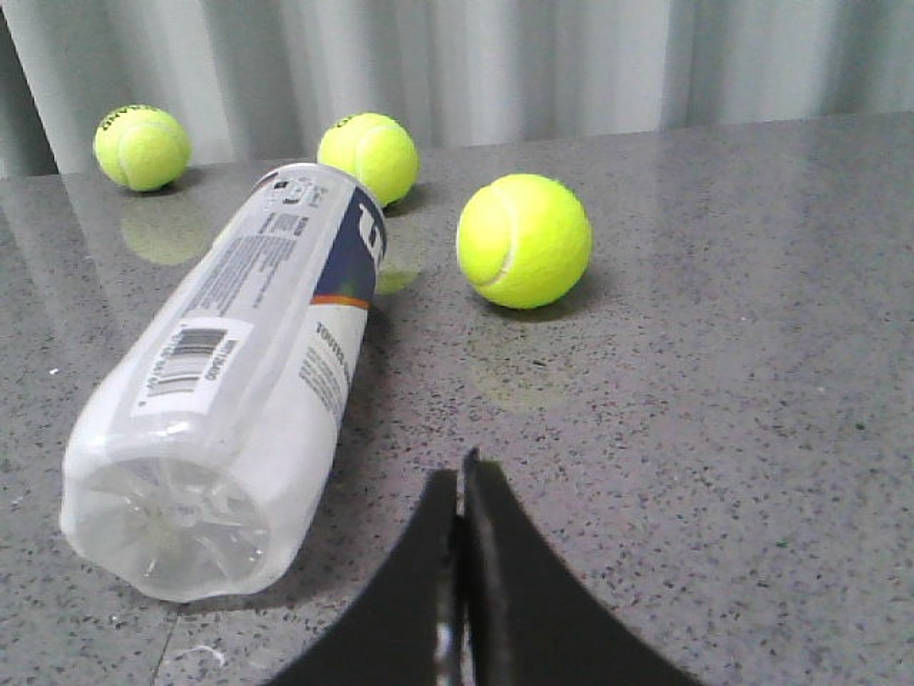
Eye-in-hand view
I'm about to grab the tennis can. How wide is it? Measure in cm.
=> About 6.9 centimeters.
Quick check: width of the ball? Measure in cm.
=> About 6.7 centimeters.
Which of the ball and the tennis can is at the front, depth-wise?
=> The tennis can.
